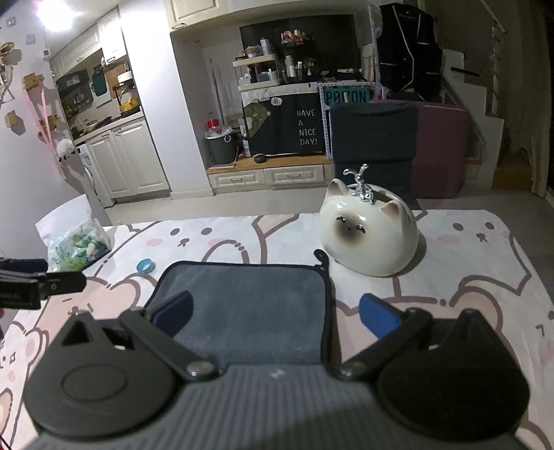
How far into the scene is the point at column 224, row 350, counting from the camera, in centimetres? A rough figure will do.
About 30cm.
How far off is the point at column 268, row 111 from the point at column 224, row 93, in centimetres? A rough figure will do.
About 60cm.
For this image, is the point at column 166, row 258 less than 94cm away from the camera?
Yes.
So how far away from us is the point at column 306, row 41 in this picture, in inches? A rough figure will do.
About 58in.
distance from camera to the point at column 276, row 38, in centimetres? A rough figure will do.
About 157cm.
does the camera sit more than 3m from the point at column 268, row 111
No.
